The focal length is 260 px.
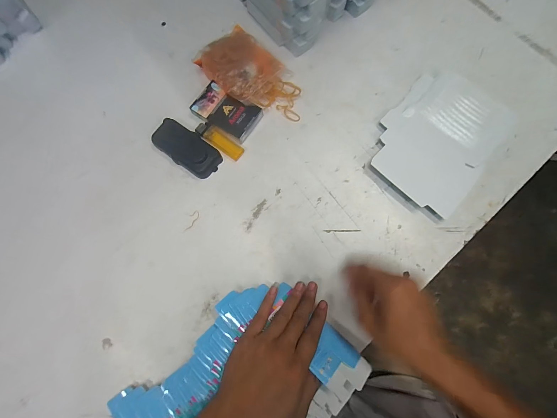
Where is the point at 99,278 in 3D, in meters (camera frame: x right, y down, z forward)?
(-0.256, 0.099, 0.370)

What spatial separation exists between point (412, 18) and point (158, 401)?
0.690 m

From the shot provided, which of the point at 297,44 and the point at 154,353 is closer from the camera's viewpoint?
the point at 154,353

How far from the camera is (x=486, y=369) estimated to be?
0.918 m

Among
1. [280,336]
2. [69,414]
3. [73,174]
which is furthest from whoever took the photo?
[73,174]

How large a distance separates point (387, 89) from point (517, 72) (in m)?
0.205

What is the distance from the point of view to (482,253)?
3.649ft

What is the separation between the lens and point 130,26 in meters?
0.438

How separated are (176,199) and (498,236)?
1.313 metres

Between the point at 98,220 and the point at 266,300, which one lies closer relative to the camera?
the point at 266,300

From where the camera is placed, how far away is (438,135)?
395mm

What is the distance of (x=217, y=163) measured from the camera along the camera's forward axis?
0.392 meters

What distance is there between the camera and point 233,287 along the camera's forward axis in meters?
0.361

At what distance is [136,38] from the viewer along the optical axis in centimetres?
43.7

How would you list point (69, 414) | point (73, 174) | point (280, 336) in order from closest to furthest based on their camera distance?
point (280, 336), point (69, 414), point (73, 174)

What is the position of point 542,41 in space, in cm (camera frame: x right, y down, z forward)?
(43.8, -27.8, 42.7)

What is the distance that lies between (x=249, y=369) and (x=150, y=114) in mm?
389

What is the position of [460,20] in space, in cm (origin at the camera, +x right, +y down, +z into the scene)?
(31.1, -32.2, 44.1)

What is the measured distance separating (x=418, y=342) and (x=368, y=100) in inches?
13.71

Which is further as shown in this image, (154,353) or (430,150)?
(430,150)

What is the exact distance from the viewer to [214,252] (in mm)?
372

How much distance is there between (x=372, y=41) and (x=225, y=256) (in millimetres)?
432

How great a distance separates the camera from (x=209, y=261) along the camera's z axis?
0.369m
